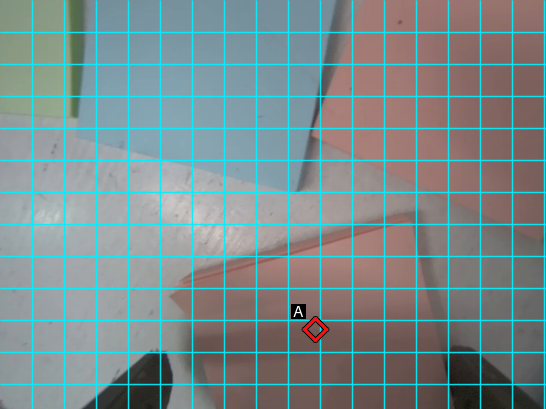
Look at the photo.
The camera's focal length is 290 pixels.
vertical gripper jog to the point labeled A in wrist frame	up 0.010 m
